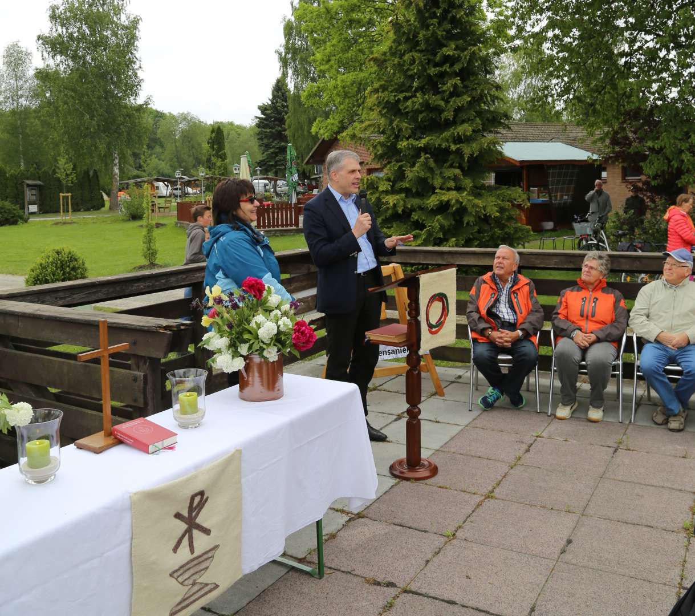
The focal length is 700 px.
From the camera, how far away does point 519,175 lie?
27.0 m

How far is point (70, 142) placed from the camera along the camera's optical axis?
43.4 metres

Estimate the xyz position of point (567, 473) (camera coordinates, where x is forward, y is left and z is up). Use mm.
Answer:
(4250, -1332, -1002)

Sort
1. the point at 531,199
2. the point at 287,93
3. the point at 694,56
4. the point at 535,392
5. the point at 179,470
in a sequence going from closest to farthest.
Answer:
1. the point at 179,470
2. the point at 535,392
3. the point at 694,56
4. the point at 531,199
5. the point at 287,93

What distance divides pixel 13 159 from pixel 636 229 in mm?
52482

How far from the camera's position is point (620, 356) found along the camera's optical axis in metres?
5.19

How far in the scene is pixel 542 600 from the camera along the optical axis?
288 cm

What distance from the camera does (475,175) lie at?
579 inches

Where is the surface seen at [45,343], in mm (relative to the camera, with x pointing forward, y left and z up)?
(4371, 1882, -219)

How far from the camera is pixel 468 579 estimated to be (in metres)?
3.06

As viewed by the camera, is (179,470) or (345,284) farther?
(345,284)

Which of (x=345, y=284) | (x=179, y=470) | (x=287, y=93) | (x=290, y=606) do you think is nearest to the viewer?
(x=179, y=470)

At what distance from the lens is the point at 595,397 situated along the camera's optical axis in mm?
5230

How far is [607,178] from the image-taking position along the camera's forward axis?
90.8 feet

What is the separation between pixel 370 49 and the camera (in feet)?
82.3

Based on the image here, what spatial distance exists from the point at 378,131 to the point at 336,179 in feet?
35.9

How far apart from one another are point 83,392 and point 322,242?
169cm

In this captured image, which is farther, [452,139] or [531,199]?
[531,199]

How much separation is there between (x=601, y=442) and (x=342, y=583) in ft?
8.13

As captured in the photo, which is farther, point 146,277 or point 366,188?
point 366,188

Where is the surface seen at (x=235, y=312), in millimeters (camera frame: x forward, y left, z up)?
(2799, 449, -19)

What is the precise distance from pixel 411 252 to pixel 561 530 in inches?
138

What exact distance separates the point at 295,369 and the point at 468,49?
9497 mm
